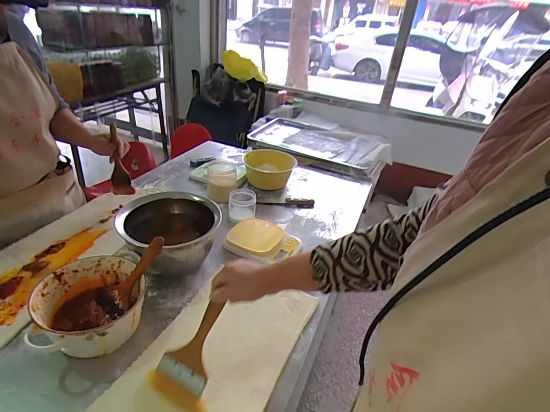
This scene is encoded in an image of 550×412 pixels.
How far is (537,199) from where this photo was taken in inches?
6.55

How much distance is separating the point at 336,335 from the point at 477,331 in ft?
5.012

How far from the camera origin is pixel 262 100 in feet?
8.656

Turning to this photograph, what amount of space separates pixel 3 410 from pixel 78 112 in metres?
2.330

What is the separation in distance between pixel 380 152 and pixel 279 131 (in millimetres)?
494

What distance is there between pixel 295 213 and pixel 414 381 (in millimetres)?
882

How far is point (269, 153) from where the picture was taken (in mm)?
1286

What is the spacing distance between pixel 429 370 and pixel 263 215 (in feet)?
2.767

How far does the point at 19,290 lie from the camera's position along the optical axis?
2.311 feet

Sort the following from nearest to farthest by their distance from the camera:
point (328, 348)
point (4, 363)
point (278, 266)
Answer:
point (278, 266) < point (4, 363) < point (328, 348)

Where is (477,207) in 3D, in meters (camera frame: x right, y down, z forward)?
(0.134, 0.001, 0.219)

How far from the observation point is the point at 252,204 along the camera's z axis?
98.5cm

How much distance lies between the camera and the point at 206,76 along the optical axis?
267.1 centimetres

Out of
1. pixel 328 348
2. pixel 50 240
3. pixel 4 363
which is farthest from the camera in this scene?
pixel 328 348

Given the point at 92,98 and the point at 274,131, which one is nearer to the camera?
the point at 274,131

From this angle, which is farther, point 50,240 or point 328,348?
point 328,348

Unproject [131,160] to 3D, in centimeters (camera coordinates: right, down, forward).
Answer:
(-87.3, -27.5, 200.0)

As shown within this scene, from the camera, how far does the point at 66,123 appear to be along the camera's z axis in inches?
39.74

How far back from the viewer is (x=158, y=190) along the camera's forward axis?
111.4cm

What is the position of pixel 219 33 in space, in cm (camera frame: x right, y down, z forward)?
(-41.5, -128.8, 246.1)

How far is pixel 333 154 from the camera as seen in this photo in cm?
149.0

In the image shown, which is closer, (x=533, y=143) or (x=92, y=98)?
(x=533, y=143)

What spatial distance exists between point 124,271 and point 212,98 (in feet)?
6.666
